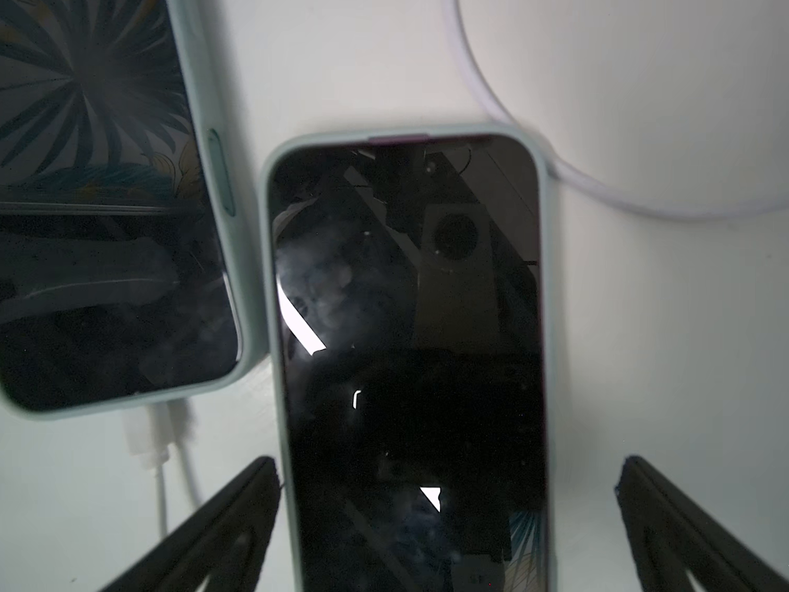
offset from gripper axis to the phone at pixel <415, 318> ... 1cm left; 4cm up.
